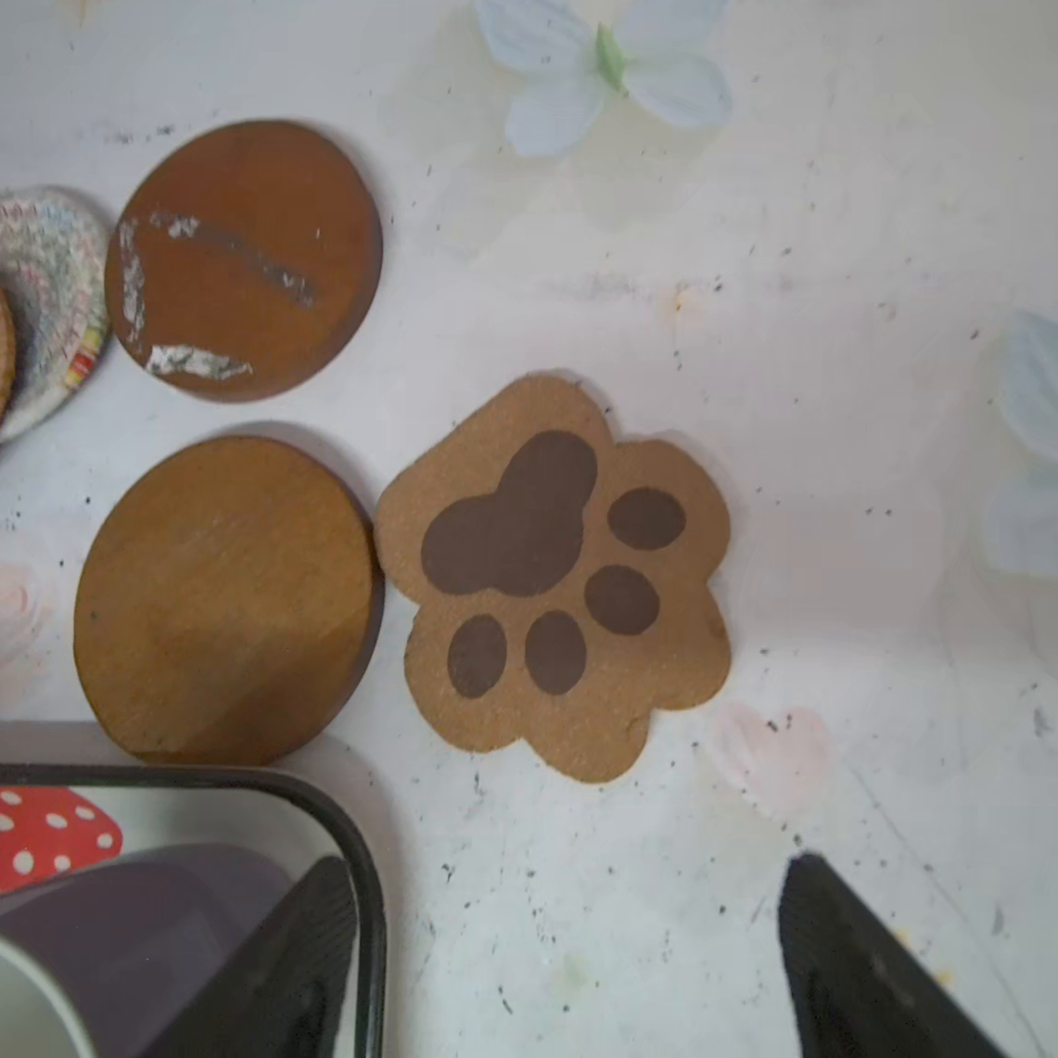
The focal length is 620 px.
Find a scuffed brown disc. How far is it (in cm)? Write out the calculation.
Position in the image: (241, 272)
Edges: (174, 385), (318, 134)
Apparent span = sqrt((318 - 174)**2 + (385 - 134)**2) = 289 px
Real span ~ 10.7 cm
Distance = focal length * real span / apparent span = 620 * 10.7 / 289 = 23.0 cm
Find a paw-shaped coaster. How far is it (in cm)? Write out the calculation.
Position in the image: (550, 534)
Edges: (417, 704), (697, 464)
Apparent span = sqrt((697 - 417)**2 + (704 - 464)**2) = 369 px
Real span ~ 11.8 cm
Distance = focal length * real span / apparent span = 620 * 11.8 / 369 = 19.8 cm
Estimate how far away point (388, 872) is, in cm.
20.2
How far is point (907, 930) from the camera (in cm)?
18.1
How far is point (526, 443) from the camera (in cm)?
21.4
